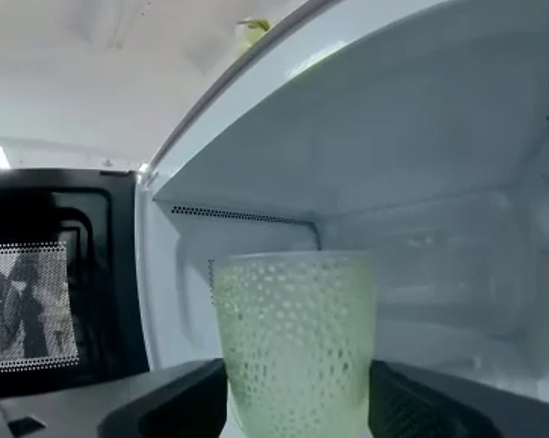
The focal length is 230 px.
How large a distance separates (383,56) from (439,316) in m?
0.316

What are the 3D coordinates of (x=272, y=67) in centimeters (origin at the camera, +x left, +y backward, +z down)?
(0.2, -9.1, -6.5)

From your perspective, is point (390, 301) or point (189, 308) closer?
point (189, 308)

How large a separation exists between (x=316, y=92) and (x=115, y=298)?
0.702ft

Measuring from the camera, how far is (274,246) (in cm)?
32.3

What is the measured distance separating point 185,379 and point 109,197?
0.187m

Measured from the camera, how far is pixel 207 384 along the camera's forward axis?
0.216 ft

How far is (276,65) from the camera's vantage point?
0.293 ft

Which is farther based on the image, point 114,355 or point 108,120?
point 108,120

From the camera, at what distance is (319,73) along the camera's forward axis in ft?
0.262

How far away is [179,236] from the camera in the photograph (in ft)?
0.706

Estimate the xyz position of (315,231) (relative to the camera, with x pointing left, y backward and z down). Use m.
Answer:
(-0.070, -0.389, 0.022)

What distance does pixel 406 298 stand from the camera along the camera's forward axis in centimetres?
28.0

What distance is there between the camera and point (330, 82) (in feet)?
0.279

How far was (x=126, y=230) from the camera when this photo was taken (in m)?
0.189

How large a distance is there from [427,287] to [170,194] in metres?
0.329

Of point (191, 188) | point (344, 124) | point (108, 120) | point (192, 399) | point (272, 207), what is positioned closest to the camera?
point (192, 399)

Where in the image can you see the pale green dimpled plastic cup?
(292,357)
